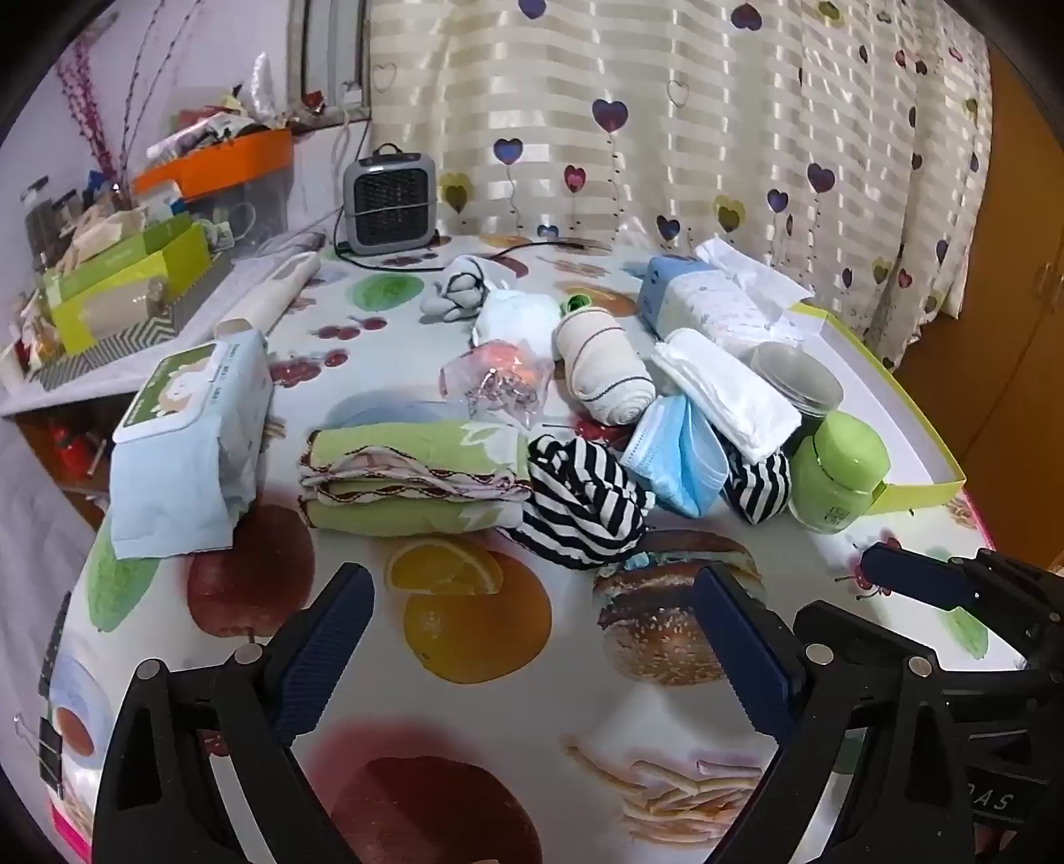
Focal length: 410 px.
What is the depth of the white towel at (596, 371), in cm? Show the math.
Physical size ≈ 4.7 cm
Edge pixels: (569, 388), (634, 349)
Size in pixels = √((634 − 569)² + (388 − 349)²) = 76 px
Distance = focal length × physical size / size in pixels = 410 × 4.7 / 76 = 25.4 cm
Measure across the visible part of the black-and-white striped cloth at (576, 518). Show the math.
Physical size ≈ 6.1 cm
Edge pixels: (562, 565), (600, 445)
Size in pixels = √((600 − 562)² + (565 − 445)²) = 126 px
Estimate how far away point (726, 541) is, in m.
0.200
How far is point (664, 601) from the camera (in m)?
0.177
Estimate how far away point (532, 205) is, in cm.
58.4
